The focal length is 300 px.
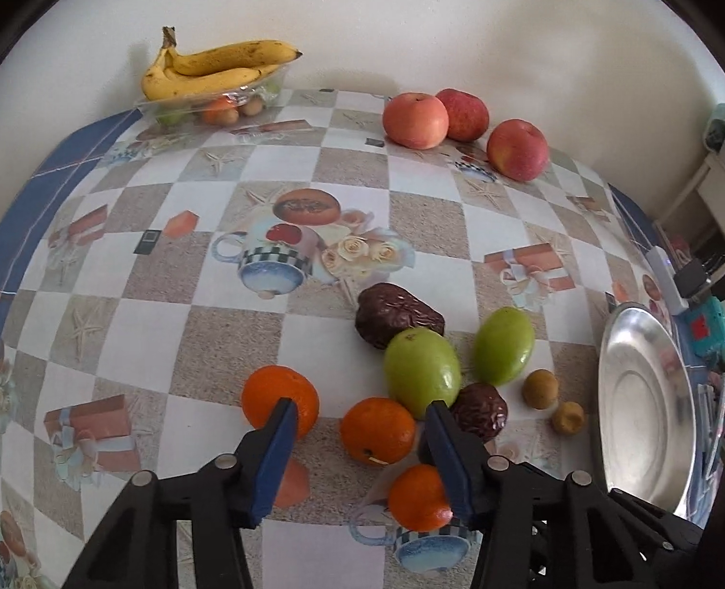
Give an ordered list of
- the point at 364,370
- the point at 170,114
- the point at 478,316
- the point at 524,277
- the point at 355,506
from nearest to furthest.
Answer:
the point at 355,506
the point at 364,370
the point at 478,316
the point at 524,277
the point at 170,114

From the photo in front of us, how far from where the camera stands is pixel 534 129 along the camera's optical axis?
268 mm

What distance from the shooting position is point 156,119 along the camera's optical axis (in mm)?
270

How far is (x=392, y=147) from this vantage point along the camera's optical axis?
29.1cm

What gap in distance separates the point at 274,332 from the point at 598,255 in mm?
339

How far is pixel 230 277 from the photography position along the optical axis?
0.185 m

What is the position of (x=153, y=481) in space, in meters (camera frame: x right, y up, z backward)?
(-0.059, -0.051, -0.056)

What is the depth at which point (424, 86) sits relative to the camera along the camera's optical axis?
35.8 centimetres

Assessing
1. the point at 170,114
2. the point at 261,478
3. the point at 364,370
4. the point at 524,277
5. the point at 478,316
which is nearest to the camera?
the point at 261,478

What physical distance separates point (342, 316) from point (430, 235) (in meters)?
0.099

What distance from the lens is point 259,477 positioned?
68 millimetres

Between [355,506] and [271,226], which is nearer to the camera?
[355,506]

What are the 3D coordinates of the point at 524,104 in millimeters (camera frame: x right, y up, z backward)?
(254, 310, -348)

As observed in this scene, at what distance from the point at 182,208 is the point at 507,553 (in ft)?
0.919

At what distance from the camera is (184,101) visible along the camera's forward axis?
241 millimetres

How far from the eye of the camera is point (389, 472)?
13.8 centimetres

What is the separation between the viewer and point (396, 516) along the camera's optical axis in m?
0.110

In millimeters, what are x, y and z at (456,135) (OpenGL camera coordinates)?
(117, 201, -320)

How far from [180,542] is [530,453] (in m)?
0.223

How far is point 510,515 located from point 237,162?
1.002 feet

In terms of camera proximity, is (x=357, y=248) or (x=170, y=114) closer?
(x=357, y=248)

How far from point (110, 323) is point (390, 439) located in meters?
0.199

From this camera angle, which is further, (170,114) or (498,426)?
(170,114)
